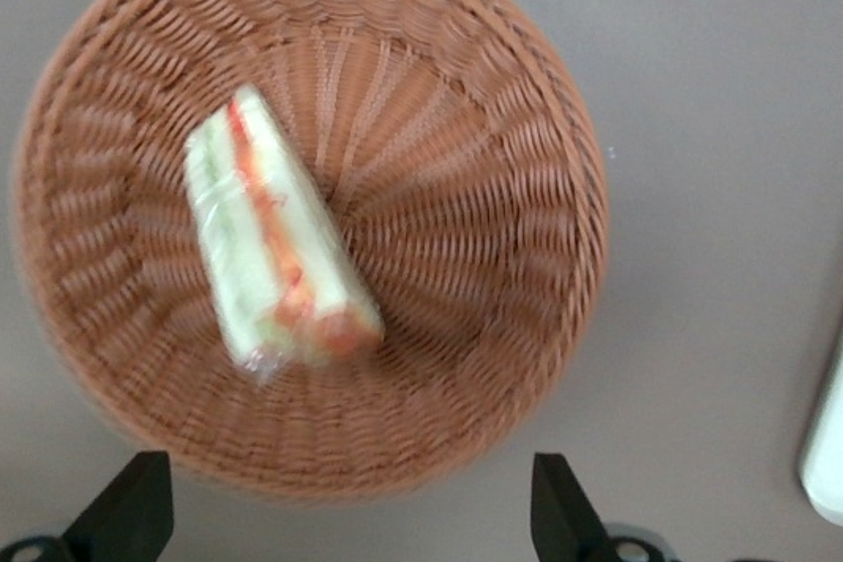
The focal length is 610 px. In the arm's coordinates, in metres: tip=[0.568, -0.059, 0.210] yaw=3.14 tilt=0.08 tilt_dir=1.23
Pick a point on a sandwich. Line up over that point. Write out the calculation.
Sandwich: at (277, 237)
Where the gripper would land: (379, 323)
Offset right in the image ≈ -0.041 m
Offset up in the image ≈ 0.041 m
Image right, in the arm's axes = (cos(yaw), sin(yaw)) = (cos(3.14), sin(3.14)) = (-1.000, 0.002)
Image up, in the arm's axes = (-sin(yaw), cos(yaw)) = (-0.002, -1.000)
Move = offset right × image right + offset up × image up = -0.041 × (-1.000, 0.002) + 0.041 × (-0.002, -1.000) = (0.041, -0.041) m
New position = tip + move = (0.568, -0.059) + (0.041, -0.041) = (0.609, -0.100) m
Distance to move = √(0.041² + (-0.041)²) = 0.058 m
Lined up before moving (within 0.02 m)? 0.058 ≥ 0.02, so no
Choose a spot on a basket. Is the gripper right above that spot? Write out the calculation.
Basket: at (524, 131)
Where the gripper would land: (379, 323)
Offset right in the image ≈ 0.072 m
Offset up in the image ≈ 0.081 m
Image right, in the arm's axes = (cos(yaw), sin(yaw)) = (cos(3.14), sin(3.14)) = (-1.000, 0.002)
Image up, in the arm's axes = (-sin(yaw), cos(yaw)) = (-0.002, -1.000)
Move = offset right × image right + offset up × image up = 0.072 × (-1.000, 0.002) + 0.081 × (-0.002, -1.000) = (-0.072, -0.081) m
New position = tip + move = (0.568, -0.059) + (-0.072, -0.081) = (0.496, -0.140) m
Distance to move = √((-0.072)² + (-0.081)²) = 0.108 m
Lined up (within 0.02 m)? 0.108 ≥ 0.02, so no
